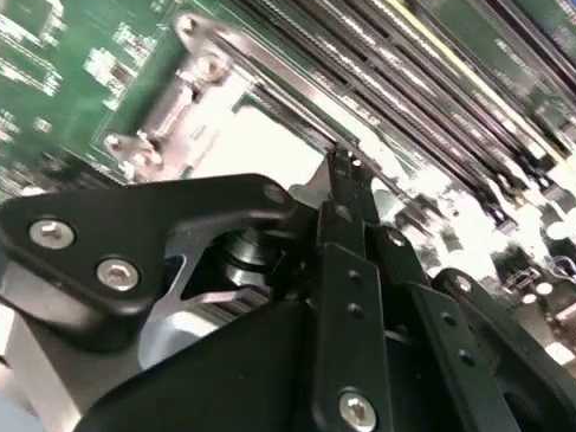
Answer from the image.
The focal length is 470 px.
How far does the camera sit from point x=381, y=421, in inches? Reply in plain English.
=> From the lens, point x=381, y=421 is about 2.5 inches away.
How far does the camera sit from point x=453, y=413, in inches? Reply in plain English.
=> From the lens, point x=453, y=413 is about 2.8 inches away.
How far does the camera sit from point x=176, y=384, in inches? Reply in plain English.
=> From the lens, point x=176, y=384 is about 2.6 inches away.
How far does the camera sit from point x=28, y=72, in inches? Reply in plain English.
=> From the lens, point x=28, y=72 is about 6.6 inches away.
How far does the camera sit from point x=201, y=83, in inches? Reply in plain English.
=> From the lens, point x=201, y=83 is about 6.3 inches away.
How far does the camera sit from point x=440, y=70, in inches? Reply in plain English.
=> From the lens, point x=440, y=70 is about 6.1 inches away.
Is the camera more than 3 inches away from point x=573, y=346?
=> yep
